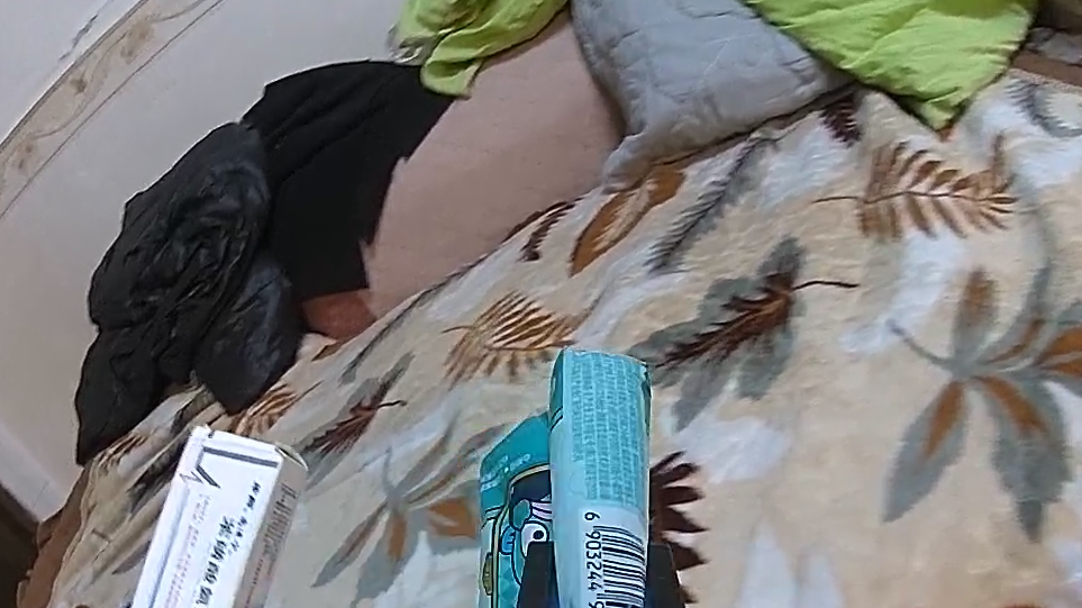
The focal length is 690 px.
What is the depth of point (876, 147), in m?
0.504
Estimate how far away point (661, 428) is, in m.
0.400
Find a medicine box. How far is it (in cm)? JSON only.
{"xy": [209, 564], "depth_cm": 17.9}
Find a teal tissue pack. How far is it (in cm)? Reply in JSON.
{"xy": [597, 508], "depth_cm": 11.7}
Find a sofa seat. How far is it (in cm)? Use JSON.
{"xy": [996, 328], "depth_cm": 31.3}
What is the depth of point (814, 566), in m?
0.273
